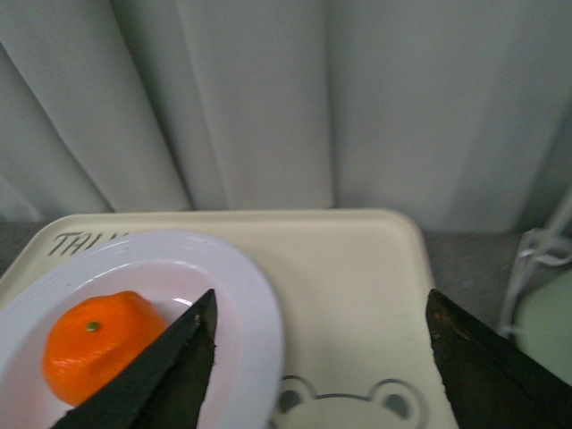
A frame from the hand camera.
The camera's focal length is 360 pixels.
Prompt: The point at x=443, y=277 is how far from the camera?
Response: 27.9cm

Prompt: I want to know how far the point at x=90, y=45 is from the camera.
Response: 23.3cm

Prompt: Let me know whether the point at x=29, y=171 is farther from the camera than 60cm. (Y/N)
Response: N

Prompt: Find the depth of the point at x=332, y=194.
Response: 33.4cm

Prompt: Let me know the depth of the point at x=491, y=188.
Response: 28.6cm

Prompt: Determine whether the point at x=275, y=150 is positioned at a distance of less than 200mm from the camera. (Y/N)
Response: N

